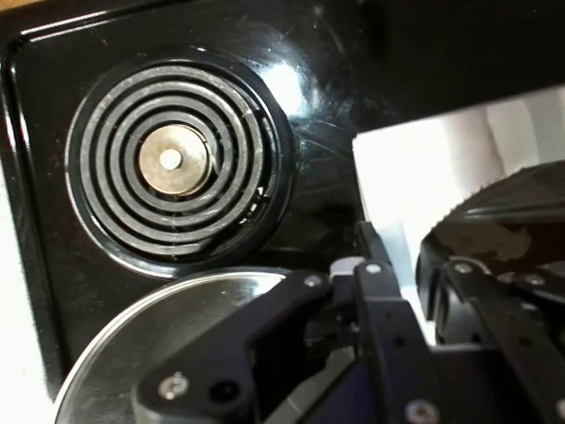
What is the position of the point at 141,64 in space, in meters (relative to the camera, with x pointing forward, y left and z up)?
(0.353, 0.111, 0.117)

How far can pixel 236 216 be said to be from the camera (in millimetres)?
338

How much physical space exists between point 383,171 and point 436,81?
0.20 m

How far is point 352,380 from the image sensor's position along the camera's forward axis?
3.43 inches

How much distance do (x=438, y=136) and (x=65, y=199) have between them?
0.32 meters

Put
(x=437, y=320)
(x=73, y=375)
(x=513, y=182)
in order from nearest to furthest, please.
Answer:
(x=437, y=320), (x=513, y=182), (x=73, y=375)

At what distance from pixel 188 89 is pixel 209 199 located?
0.09 meters

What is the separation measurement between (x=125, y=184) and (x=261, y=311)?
275 mm

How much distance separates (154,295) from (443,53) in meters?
0.27

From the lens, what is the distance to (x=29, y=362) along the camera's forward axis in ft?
1.41

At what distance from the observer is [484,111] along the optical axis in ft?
0.51

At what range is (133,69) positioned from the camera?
354 millimetres

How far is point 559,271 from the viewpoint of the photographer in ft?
0.49

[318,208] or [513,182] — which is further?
[318,208]

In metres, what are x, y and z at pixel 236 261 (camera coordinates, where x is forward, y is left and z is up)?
(0.348, 0.036, -0.040)

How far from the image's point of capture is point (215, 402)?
0.09m

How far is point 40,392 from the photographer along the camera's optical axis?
42.9 centimetres

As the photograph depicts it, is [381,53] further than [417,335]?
Yes

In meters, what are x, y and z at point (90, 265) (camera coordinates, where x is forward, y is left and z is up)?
(0.366, 0.155, -0.043)

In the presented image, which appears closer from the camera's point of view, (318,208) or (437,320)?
(437,320)

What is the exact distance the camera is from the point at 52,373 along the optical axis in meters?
0.37

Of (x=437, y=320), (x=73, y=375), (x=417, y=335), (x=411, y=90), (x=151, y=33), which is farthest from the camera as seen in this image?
(x=151, y=33)

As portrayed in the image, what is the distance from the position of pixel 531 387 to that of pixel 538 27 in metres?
0.34
